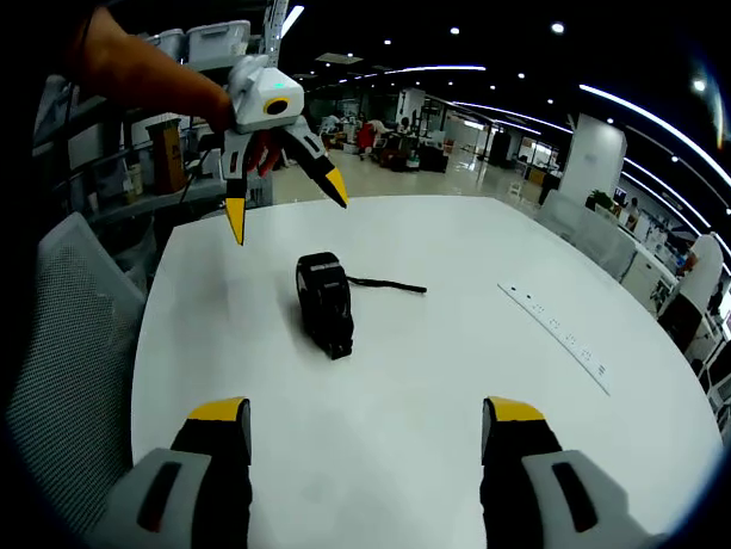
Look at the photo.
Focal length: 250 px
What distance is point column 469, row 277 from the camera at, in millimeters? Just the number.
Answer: 428
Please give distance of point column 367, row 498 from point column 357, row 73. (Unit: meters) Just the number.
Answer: 7.436
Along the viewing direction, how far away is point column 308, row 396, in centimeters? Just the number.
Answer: 22.2
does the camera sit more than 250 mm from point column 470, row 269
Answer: Yes
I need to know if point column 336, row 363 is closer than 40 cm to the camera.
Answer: Yes
